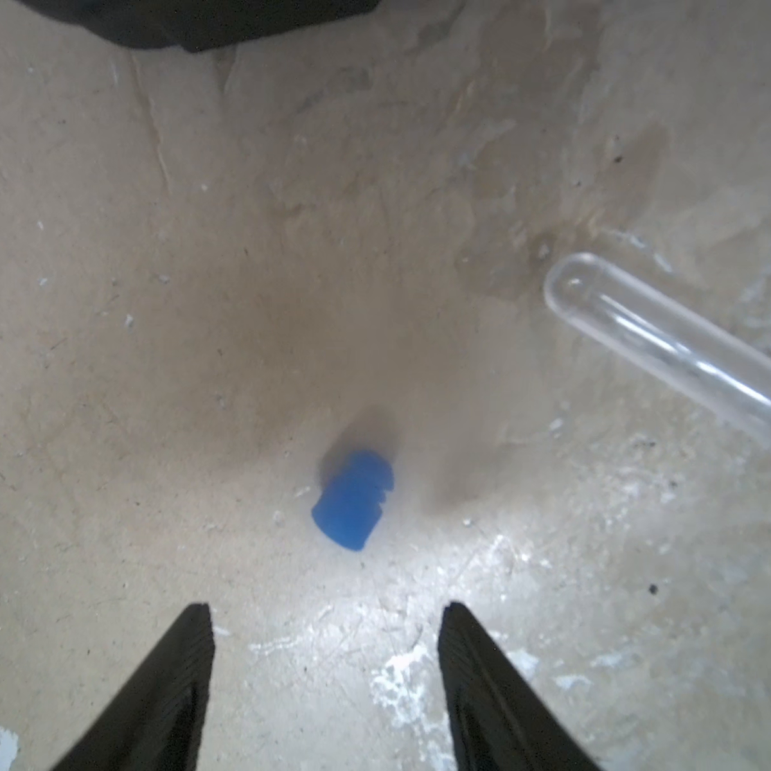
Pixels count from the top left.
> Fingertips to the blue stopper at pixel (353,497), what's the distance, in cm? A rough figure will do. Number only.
3
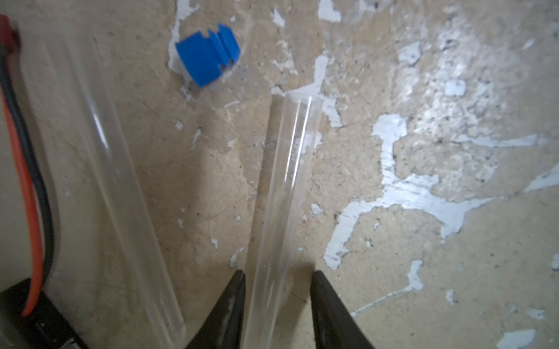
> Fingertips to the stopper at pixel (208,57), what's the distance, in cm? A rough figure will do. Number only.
10
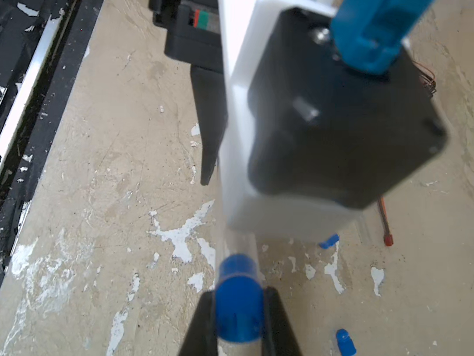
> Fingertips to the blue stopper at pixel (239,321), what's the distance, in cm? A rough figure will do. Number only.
1
